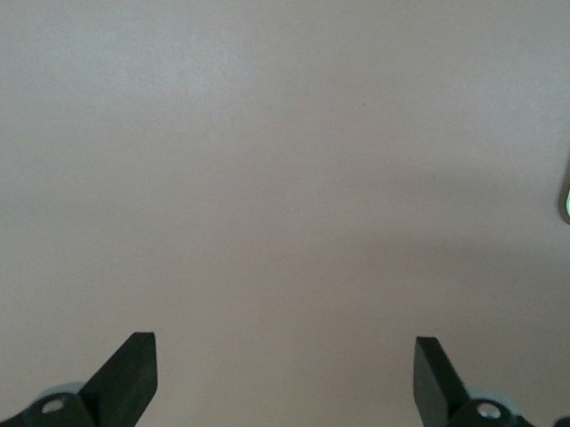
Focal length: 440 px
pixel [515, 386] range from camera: 622 mm.
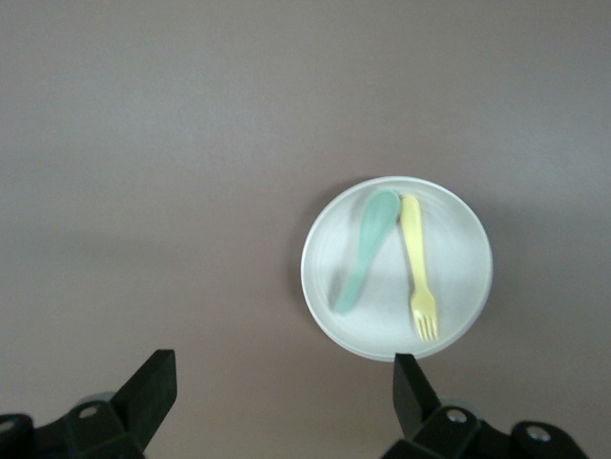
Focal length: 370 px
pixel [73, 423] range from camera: 99 mm.
